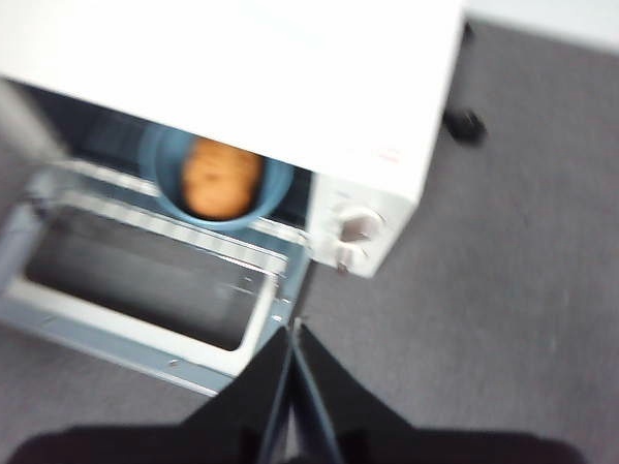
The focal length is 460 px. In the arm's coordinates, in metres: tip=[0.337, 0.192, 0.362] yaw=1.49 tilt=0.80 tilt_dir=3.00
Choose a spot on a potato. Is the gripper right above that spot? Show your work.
Potato: pixel (218, 178)
Spot straight below the gripper: (268, 422)
Gap right in the picture ≈ -0.051 m
Gap up in the picture ≈ 0.179 m
Picture right, in the arm's axes = (cos(yaw), sin(yaw)) = (cos(1.49), sin(1.49)) = (0.081, 0.997)
Picture up, in the arm's axes = (-sin(yaw), cos(yaw)) = (-0.997, 0.081)
Move = gap right * picture right + gap up * picture up = -0.051 * (0.081, 0.997) + 0.179 * (-0.997, 0.081) = (-0.183, -0.036) m
Goal = tip + move = (0.337, 0.192) + (-0.183, -0.036) = (0.154, 0.156) m
Distance to move = sqrt((-0.183)^2 + (-0.036)^2) = 0.187 m
Lined up (within 0.02 m)? 0.187 >= 0.02, so no
